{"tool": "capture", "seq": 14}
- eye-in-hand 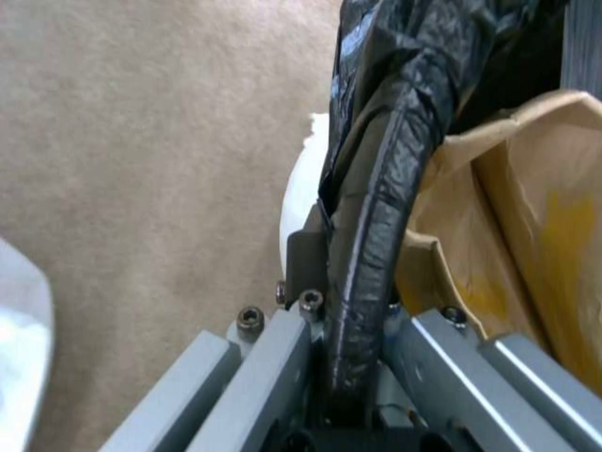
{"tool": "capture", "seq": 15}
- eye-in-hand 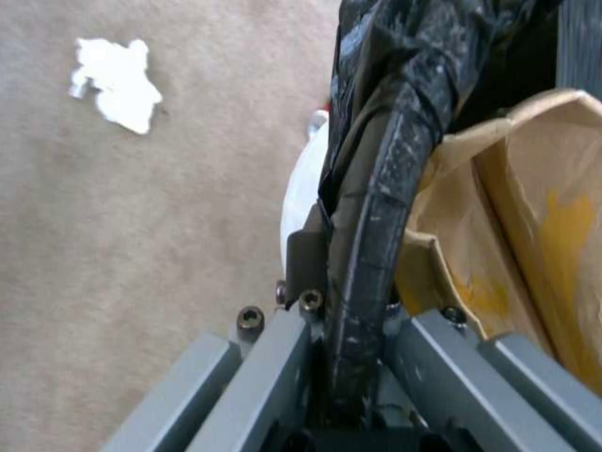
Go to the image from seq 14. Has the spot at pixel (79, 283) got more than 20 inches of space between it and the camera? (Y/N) N
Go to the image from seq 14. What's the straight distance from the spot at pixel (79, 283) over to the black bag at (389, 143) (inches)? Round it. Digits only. 16
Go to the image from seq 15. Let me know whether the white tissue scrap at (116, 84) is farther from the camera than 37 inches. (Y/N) N
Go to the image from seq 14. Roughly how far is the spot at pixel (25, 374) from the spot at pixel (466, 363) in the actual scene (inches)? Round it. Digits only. 12
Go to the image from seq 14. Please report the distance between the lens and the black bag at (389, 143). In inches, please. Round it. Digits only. 3
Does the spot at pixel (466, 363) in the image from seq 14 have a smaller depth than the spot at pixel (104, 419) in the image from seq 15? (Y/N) Y
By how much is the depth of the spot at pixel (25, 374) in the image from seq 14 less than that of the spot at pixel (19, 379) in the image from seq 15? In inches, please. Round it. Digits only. 3
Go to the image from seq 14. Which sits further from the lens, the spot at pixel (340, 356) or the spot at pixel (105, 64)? spot at pixel (105, 64)
